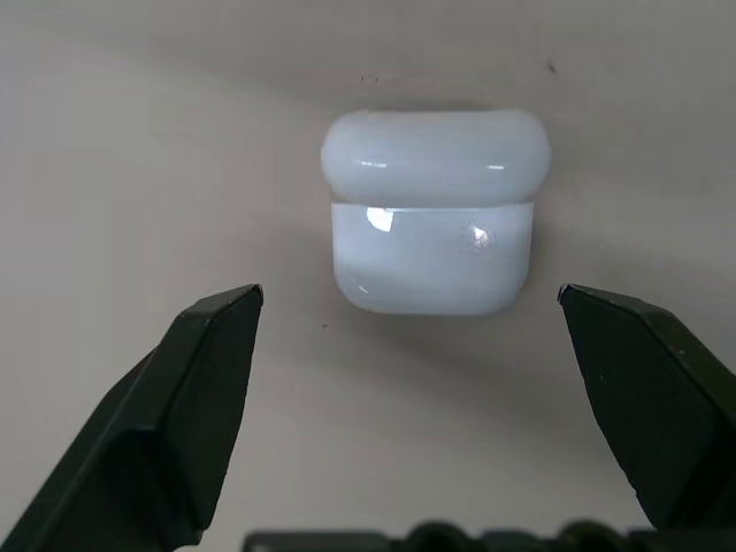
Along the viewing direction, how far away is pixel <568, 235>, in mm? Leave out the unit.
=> 113
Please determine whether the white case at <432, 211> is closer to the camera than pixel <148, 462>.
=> No
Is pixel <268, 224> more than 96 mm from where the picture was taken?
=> Yes
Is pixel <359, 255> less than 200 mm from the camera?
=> Yes
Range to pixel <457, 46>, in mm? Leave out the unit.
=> 110
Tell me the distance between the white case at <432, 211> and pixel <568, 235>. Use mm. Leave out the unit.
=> 38
